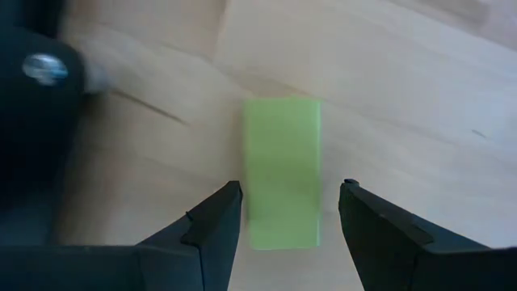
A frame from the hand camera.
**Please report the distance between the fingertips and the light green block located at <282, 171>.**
approximately 12 mm

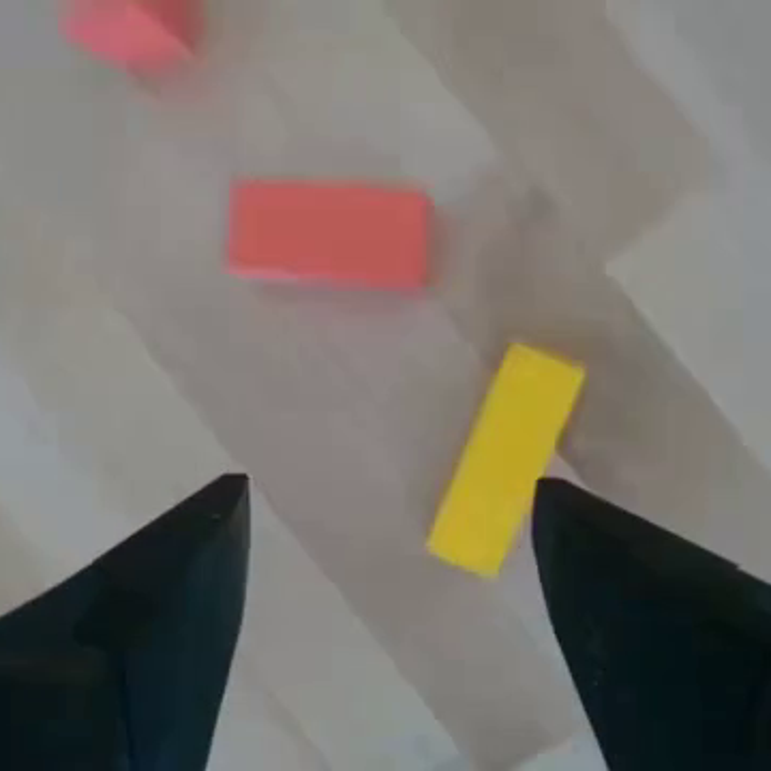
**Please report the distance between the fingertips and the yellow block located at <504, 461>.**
approximately 124 mm

